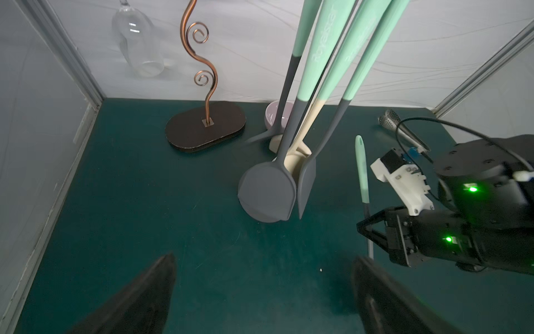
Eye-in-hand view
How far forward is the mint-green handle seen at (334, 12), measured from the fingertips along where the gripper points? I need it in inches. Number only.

3.5

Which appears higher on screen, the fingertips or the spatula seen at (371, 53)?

the spatula seen at (371, 53)

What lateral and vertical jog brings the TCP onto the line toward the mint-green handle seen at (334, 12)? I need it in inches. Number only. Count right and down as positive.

(1.8, -4.5)

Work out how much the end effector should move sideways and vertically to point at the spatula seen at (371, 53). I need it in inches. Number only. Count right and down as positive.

(3.5, -3.6)

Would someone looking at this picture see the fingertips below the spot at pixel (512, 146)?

yes

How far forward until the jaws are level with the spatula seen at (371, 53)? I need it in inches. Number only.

4.5

